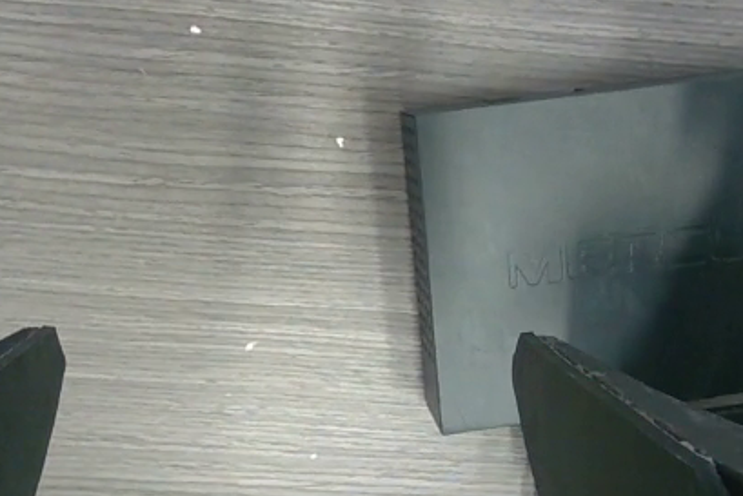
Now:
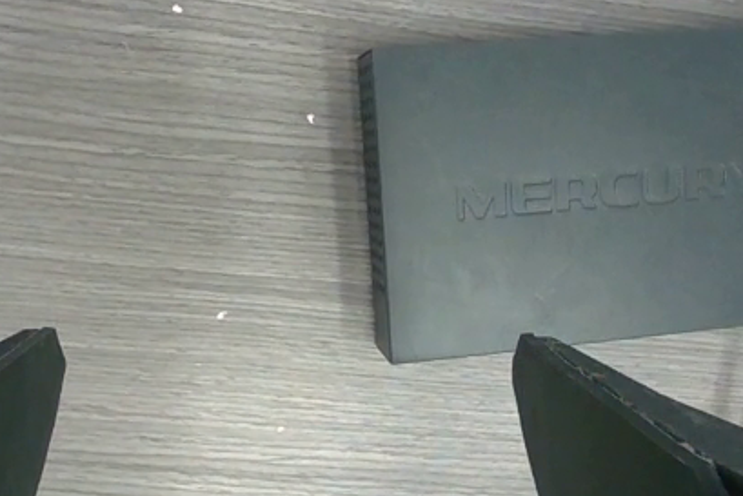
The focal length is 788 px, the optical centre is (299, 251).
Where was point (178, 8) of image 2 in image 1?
[197, 28]
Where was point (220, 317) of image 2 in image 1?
[250, 347]
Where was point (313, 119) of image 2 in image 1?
[342, 142]
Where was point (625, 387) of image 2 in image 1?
on the gripper
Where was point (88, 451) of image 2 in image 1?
[121, 479]
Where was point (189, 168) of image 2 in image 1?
[213, 197]
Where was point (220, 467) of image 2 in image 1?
[253, 494]
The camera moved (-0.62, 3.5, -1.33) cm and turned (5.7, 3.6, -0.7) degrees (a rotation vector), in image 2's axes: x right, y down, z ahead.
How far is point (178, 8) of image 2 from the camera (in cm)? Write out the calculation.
Match in image 1: (197, 28)
Lens distortion: small
Corrected for the turn = (197, 28) rotated by (-5.7, -3.6, 0.7) degrees = (151, 107)
Parallax in y = 107 - 8 = 99 px
Pixels from centre = 107 - 251 = -144 px
Depth = (focal length * move down - pixels from centre * move ahead) / parallax = (788 * 3.5 - (-144) * (-1.33)) / 99 = (2758 - 191.52) / 99 = 2566.48 / 99 = 25.9 cm
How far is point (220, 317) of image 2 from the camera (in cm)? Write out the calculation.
Match in image 1: (250, 347)
Lens distortion: small
Corrected for the turn = (250, 347) rotated by (-5.7, -3.6, 0.7) degrees = (197, 428)
Parallax in y = 428 - 317 = 111 px
Pixels from centre = 428 - 251 = 177 px
Depth = (focal length * move down - pixels from centre * move ahead) / parallax = (788 * 3.5 - 177 * (-1.33)) / 111 = (2758 - (-235.41)) / 111 = 2993.41 / 111 = 27.0 cm
